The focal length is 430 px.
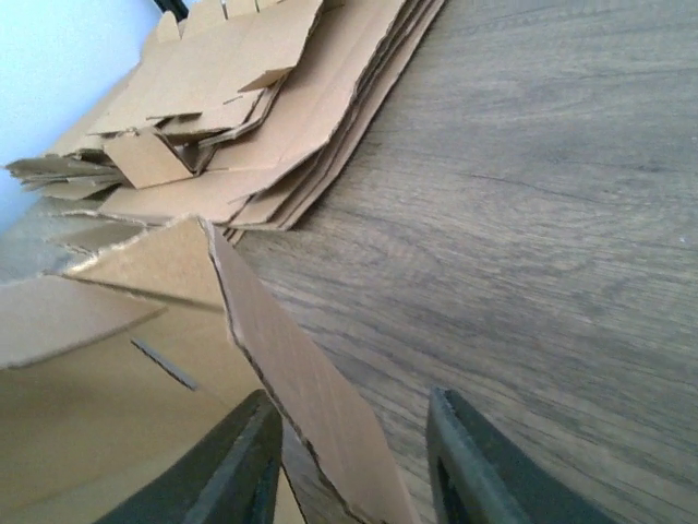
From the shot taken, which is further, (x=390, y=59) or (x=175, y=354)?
(x=390, y=59)

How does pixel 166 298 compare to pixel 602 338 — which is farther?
pixel 602 338

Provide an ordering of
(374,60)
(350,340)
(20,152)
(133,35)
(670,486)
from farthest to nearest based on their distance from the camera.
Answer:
(133,35) → (20,152) → (374,60) → (350,340) → (670,486)

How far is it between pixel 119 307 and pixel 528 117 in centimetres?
24.5

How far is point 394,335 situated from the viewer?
207 millimetres

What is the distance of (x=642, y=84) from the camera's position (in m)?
0.233

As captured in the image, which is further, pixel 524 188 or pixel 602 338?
pixel 524 188

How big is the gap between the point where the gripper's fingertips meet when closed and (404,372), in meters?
0.103

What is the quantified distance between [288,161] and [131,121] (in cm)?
32.0

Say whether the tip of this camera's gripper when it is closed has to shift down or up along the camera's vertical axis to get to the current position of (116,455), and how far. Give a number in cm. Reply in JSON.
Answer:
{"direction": "down", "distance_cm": 4.5}

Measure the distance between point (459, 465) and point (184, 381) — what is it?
111mm

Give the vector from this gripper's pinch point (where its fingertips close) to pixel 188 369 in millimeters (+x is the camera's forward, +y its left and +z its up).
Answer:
(49, 55, -2)

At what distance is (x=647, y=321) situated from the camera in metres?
0.162

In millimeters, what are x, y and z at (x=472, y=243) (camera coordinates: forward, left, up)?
(220, -65, 9)

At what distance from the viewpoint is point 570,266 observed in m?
0.189

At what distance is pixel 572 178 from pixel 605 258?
53 millimetres

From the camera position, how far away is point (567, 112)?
0.805 ft

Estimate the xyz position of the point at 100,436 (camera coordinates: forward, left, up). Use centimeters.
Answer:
(16.5, 9.6, -6.8)

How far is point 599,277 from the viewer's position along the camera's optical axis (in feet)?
0.591

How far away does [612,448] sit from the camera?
0.143 meters

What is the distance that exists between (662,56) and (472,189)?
13.1 centimetres

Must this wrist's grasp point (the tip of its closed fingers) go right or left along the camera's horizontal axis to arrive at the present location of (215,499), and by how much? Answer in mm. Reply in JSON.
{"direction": "left", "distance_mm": 18}

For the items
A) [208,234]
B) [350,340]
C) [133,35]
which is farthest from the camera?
[133,35]

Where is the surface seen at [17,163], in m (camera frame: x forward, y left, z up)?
(0.494, 0.386, 0.116)

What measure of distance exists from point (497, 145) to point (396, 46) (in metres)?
0.156

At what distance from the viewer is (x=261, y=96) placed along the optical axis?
1.318 ft

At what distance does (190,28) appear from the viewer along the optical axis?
58.5cm
